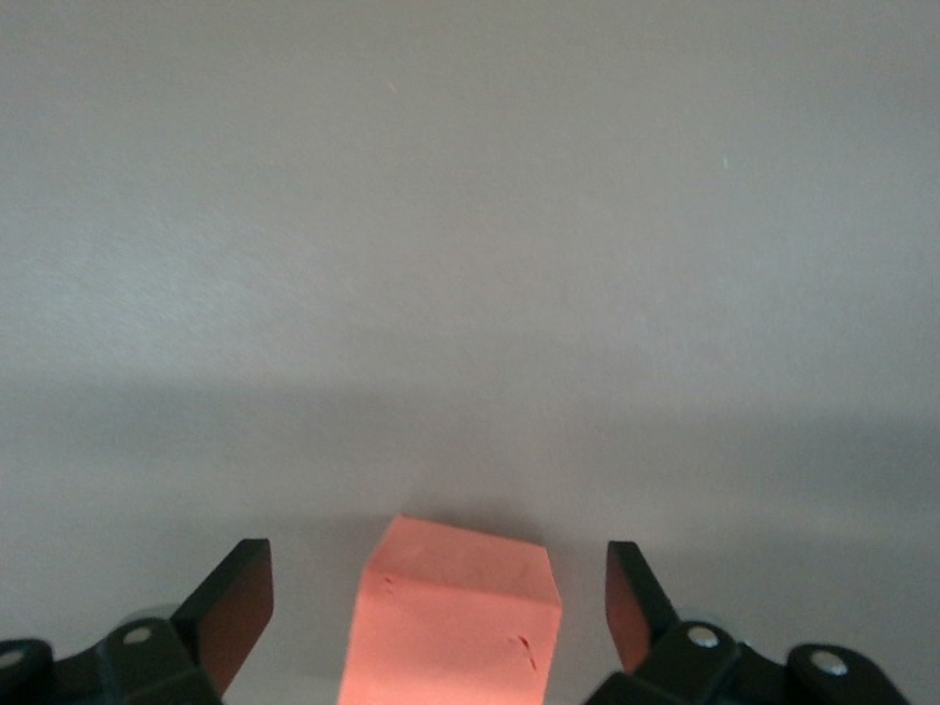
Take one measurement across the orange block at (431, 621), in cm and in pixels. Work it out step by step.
Actual size ≈ 5.9 cm
Edges: (354, 607), (555, 644)
Apparent size = √((555 - 354)² + (644 - 607)²) = 204 px
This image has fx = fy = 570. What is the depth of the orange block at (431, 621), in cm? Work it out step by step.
Depth = focal length · actual size / apparent size = 570 · 5.9 / 204 = 16.5 cm
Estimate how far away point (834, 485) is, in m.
0.224
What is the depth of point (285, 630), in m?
0.231
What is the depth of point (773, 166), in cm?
22.6
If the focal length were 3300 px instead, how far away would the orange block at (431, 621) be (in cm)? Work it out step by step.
Depth = focal length · actual size / apparent size = 3300 · 5.9 / 204 = 95.4 cm
